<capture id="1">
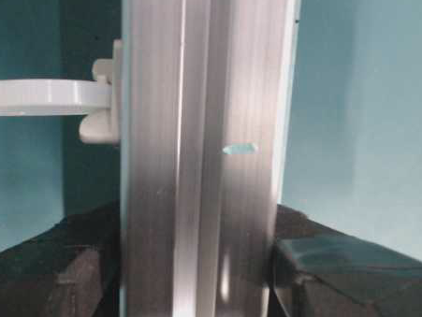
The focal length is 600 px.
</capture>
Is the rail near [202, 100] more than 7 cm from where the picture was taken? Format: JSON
{"value": true}
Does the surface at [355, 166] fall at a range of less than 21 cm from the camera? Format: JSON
{"value": true}
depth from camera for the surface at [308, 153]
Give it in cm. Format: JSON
{"value_cm": 17.0}
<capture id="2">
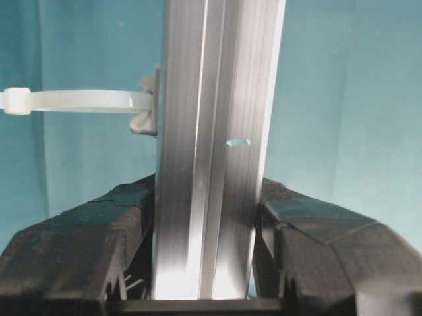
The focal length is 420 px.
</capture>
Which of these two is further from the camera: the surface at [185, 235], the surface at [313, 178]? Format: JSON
{"value": "surface at [313, 178]"}
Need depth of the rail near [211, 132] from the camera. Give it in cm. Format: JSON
{"value_cm": 11.6}
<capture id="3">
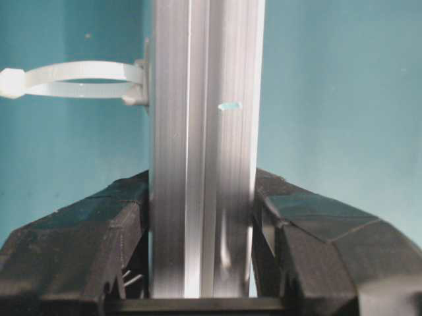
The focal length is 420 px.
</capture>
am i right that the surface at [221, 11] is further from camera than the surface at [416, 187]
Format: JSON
{"value": false}
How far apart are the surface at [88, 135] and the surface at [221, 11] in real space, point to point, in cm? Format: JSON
{"value_cm": 20.5}
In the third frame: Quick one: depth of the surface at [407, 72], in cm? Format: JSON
{"value_cm": 30.2}
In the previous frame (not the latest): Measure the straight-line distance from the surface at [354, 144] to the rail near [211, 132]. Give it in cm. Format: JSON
{"value_cm": 38.3}
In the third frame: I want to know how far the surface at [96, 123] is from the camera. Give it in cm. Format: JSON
{"value_cm": 29.2}
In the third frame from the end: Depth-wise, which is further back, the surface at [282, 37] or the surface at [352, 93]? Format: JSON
{"value": "surface at [352, 93]"}
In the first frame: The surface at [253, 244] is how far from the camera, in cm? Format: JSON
{"value_cm": 11.6}
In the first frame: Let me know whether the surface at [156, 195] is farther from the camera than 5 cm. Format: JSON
{"value": true}
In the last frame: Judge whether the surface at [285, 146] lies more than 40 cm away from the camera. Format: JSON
{"value": false}
